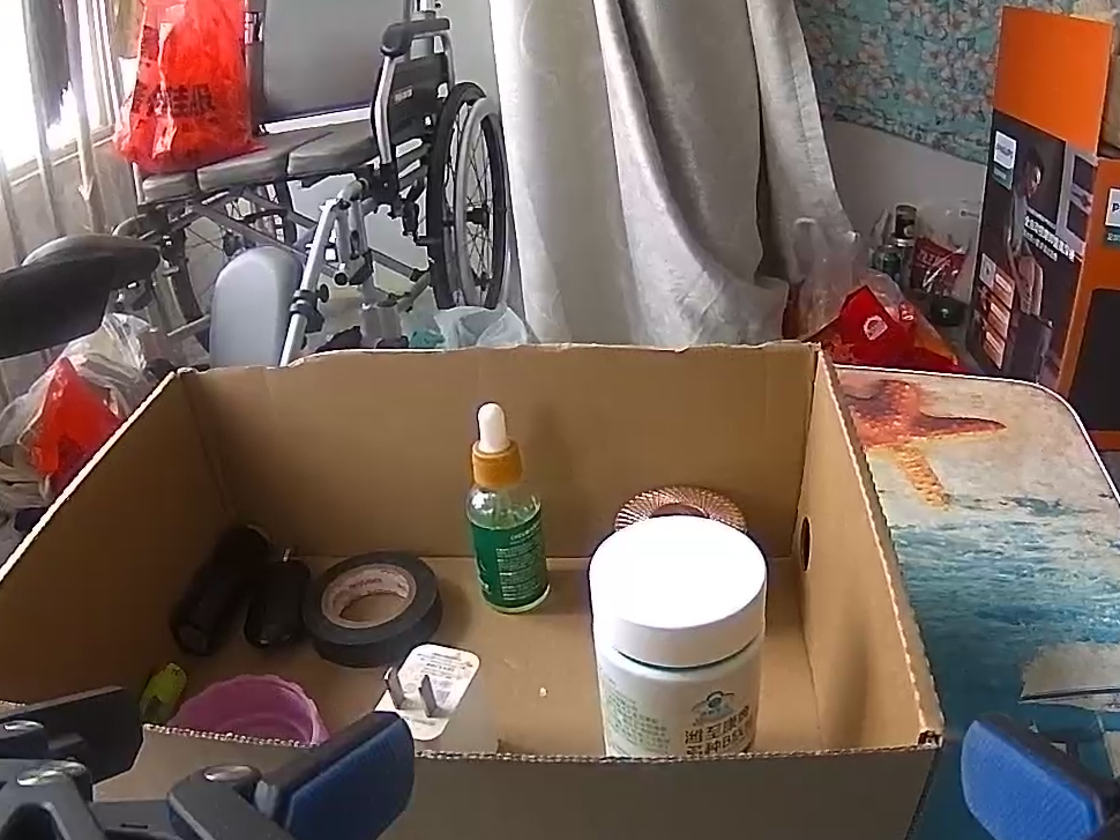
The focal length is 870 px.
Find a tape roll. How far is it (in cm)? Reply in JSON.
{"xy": [407, 612], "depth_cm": 37.3}
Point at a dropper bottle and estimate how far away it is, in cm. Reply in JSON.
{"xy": [502, 508], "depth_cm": 36.7}
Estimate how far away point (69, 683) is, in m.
0.279
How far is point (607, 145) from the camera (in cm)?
125.2
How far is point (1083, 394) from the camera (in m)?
1.361
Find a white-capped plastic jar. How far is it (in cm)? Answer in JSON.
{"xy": [676, 587], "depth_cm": 24.6}
